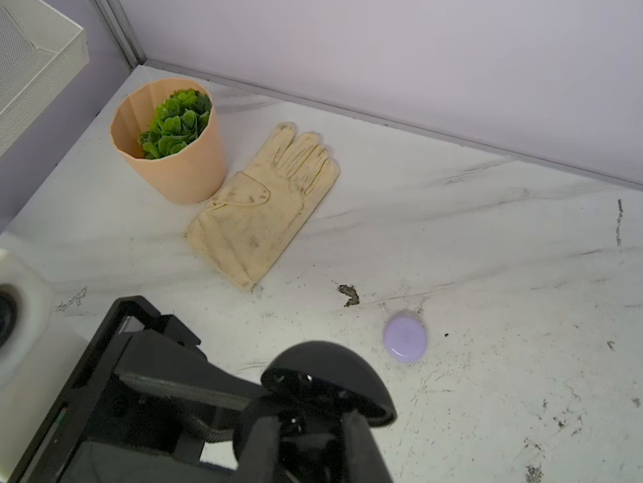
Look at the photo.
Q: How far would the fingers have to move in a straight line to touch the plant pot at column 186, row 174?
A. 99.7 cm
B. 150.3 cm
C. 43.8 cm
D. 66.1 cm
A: C.
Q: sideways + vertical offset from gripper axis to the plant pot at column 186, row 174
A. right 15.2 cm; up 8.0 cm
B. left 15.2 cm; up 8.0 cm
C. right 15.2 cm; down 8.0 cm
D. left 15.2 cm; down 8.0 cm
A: D.
